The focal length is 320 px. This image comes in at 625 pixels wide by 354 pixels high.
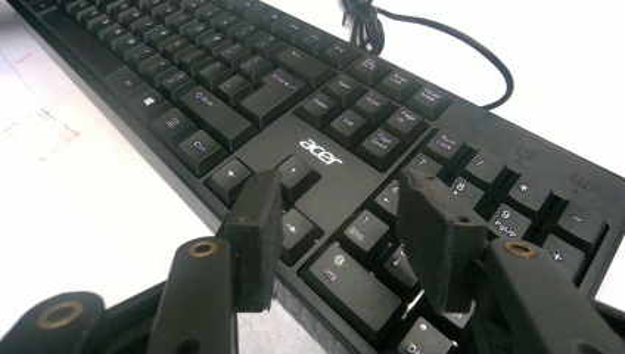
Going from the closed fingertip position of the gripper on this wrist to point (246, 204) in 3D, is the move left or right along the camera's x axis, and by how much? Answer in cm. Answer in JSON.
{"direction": "left", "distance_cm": 2.5}

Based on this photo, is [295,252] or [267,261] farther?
[295,252]

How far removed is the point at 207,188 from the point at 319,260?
0.060 metres

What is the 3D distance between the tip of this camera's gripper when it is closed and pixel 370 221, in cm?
2.2

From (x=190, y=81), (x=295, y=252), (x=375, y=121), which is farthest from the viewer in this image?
(x=190, y=81)

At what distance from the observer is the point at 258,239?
0.071m

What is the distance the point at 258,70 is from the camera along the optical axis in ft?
0.588

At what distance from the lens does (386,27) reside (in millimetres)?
238

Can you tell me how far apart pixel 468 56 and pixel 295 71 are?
122 millimetres

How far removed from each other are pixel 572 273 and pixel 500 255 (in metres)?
0.074

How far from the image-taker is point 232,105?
0.169 metres

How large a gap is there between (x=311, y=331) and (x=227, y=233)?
0.068 meters

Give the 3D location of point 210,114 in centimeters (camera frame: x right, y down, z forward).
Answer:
(-5.2, -3.2, 16.3)

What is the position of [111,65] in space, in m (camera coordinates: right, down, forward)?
(-0.123, -0.068, 0.195)

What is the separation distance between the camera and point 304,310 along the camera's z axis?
0.384ft

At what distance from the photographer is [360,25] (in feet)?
0.763

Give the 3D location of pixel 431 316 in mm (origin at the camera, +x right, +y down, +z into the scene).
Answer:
(40, 47, 106)

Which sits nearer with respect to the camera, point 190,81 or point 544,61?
point 190,81

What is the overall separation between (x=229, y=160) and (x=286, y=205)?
36 millimetres

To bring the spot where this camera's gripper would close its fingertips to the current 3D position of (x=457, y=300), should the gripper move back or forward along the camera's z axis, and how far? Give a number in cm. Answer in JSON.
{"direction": "back", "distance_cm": 3.9}

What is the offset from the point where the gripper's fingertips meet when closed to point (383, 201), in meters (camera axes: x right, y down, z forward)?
(0.020, 0.004, 0.017)

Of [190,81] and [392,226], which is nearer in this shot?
[392,226]

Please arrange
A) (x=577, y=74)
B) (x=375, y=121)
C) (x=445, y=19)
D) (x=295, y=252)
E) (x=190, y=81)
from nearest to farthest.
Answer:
1. (x=295, y=252)
2. (x=375, y=121)
3. (x=190, y=81)
4. (x=577, y=74)
5. (x=445, y=19)

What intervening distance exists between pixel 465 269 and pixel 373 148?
0.267 ft

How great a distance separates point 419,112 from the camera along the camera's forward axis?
0.525 feet

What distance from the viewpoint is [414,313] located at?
108 mm

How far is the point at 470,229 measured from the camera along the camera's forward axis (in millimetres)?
68
